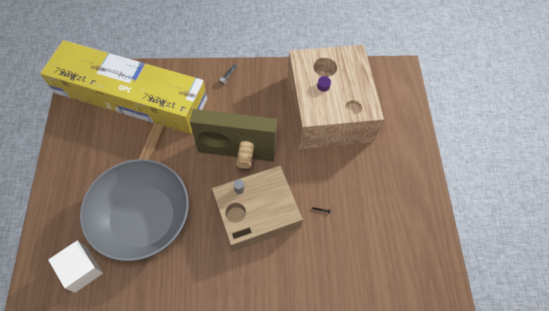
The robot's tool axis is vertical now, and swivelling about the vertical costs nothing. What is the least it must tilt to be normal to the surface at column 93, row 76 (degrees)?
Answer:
0°
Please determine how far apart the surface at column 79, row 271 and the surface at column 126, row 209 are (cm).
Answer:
11.3 cm
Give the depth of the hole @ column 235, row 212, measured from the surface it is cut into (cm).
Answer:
2.1 cm
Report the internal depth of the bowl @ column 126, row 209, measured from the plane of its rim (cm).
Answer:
4.0 cm
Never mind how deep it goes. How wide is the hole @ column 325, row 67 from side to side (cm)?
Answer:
4.0 cm
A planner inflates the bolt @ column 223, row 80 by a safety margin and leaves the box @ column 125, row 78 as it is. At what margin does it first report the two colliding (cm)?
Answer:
3.9 cm
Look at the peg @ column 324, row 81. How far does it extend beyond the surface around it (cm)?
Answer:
1.3 cm
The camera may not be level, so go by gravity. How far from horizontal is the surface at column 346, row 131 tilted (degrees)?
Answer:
90°
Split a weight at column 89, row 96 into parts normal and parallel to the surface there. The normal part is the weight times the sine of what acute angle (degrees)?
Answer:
0°
